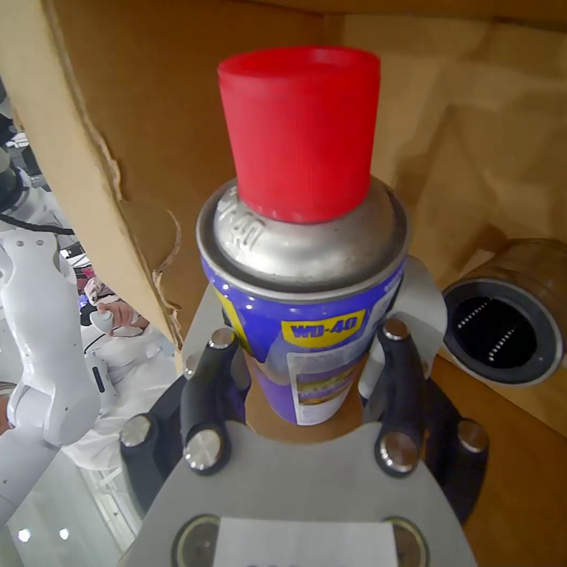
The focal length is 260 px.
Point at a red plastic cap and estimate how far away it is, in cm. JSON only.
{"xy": [298, 109], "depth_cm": 4.6}
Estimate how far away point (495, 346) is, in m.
0.111
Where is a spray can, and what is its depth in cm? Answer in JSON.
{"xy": [303, 241], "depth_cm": 6.3}
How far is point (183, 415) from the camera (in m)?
0.066
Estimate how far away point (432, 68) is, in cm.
12.6
